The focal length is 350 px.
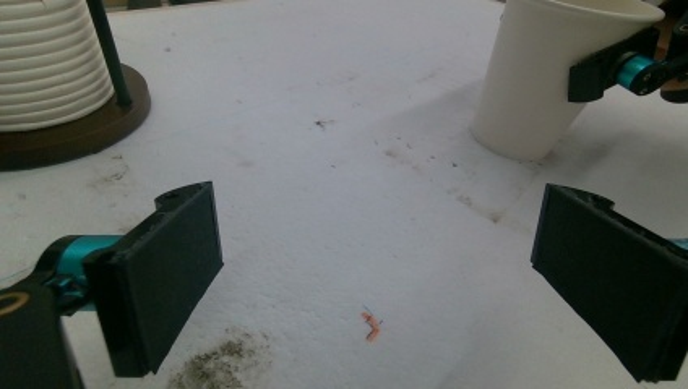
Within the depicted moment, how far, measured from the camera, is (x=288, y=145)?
20.6cm

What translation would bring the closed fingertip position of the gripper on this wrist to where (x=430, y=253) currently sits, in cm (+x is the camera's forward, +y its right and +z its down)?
(4.6, 3.0, 1.9)

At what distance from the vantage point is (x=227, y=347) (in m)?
0.119

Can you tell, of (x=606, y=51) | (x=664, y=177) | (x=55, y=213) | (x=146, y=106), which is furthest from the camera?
(x=664, y=177)

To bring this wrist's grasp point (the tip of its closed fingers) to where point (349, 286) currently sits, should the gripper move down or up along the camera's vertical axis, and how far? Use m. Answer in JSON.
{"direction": "down", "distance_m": 0.030}

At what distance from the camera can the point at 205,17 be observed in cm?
34.4

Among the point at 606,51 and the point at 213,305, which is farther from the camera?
the point at 606,51

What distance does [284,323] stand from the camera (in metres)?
0.127

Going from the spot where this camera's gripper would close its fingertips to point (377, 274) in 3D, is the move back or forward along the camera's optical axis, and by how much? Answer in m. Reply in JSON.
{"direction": "forward", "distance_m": 0.034}

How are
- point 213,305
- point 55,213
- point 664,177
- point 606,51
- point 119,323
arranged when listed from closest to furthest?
point 119,323 → point 213,305 → point 55,213 → point 606,51 → point 664,177

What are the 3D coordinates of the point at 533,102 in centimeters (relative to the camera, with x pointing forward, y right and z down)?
(20.0, 10.7, -5.2)

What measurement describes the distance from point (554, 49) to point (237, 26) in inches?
10.87

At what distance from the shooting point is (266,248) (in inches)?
5.91

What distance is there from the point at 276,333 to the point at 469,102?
0.232 metres

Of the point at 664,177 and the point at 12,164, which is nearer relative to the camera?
the point at 12,164

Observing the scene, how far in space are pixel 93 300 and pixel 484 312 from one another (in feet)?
0.432

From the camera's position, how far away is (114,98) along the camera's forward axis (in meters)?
0.198

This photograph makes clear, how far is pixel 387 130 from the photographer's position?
0.232 m

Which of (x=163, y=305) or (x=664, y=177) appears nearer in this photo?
(x=163, y=305)

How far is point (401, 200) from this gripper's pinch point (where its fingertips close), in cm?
7.4

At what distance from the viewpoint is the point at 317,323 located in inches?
5.08

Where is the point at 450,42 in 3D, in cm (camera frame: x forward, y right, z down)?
(38.2, 11.5, -16.5)

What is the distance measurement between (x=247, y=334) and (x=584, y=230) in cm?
10.6

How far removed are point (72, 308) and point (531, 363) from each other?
0.140 m

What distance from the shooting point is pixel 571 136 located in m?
0.259

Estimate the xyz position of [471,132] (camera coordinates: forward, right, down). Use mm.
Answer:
(245, 88, -44)

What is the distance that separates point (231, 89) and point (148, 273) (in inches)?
8.08
